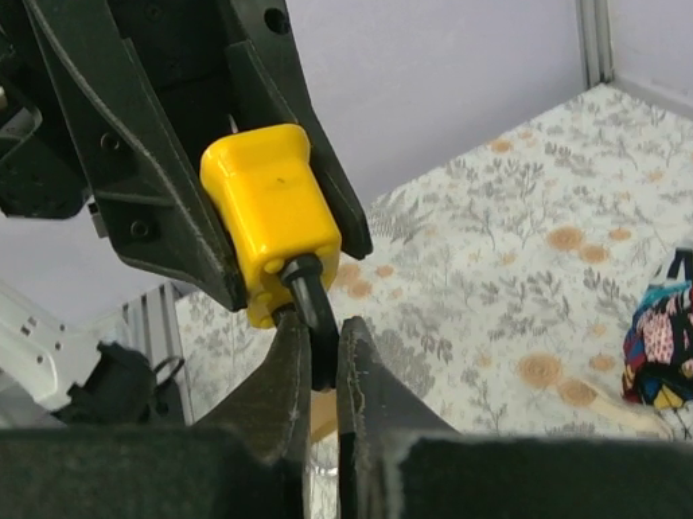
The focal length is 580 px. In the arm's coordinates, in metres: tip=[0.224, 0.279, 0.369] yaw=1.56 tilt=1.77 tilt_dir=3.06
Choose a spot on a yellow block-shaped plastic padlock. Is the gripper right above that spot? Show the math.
Yellow block-shaped plastic padlock: pixel (256, 175)
Spot straight below the gripper: (327, 326)
Error right in the image ~ -0.003 m
Error up in the image ~ 0.010 m
Image right, in the arm's axes = (cos(yaw), sin(yaw)) = (cos(1.56), sin(1.56)) = (0.011, 1.000)
Image up, in the arm's axes = (-sin(yaw), cos(yaw)) = (-1.000, 0.011)
Move = error right * image right + error up * image up = -0.003 * (0.011, 1.000) + 0.010 * (-1.000, 0.011) = (-0.010, -0.003) m
Target = tip + move = (0.224, 0.279) + (-0.010, -0.003) = (0.214, 0.276) m
Length of the move = sqrt((-0.010)**2 + (-0.003)**2) = 0.010 m
Lined up (within 0.02 m)? 0.010 < 0.02, so yes
